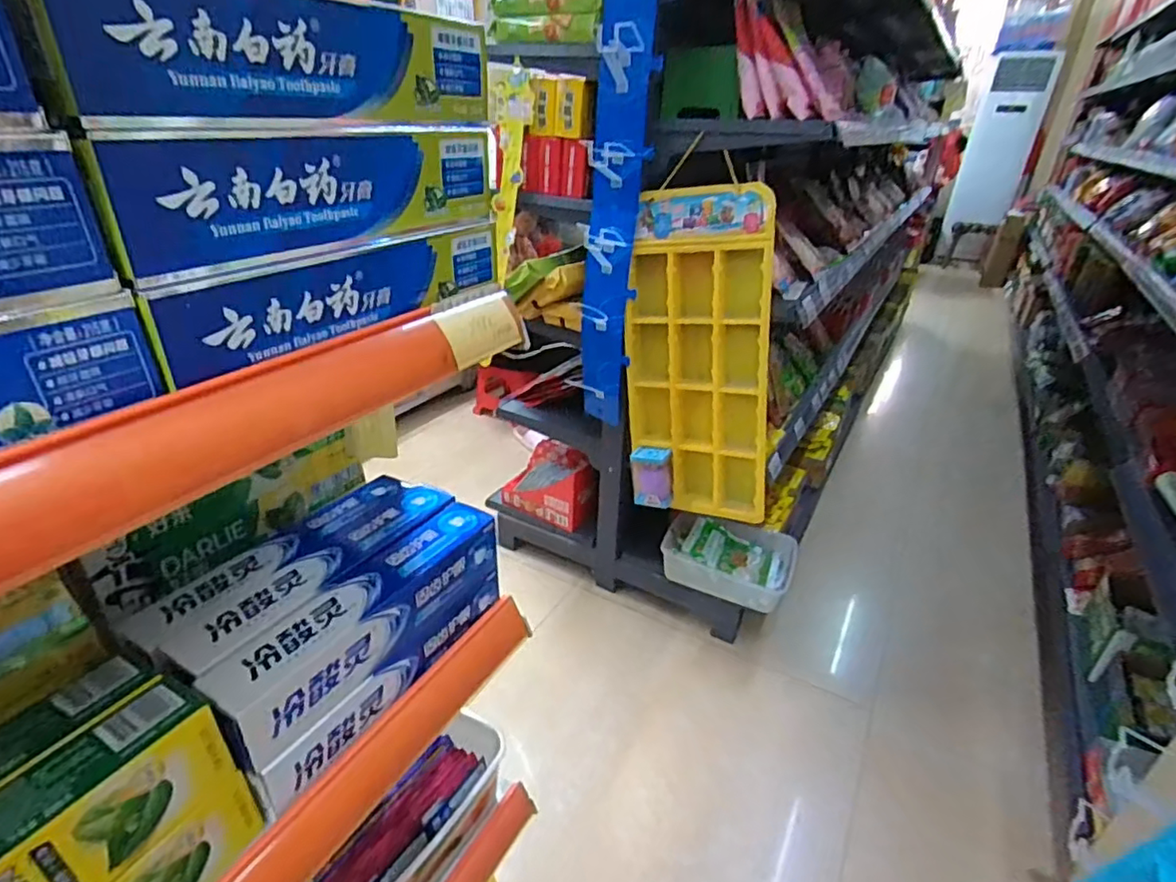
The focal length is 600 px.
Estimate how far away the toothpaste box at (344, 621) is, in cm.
44.4
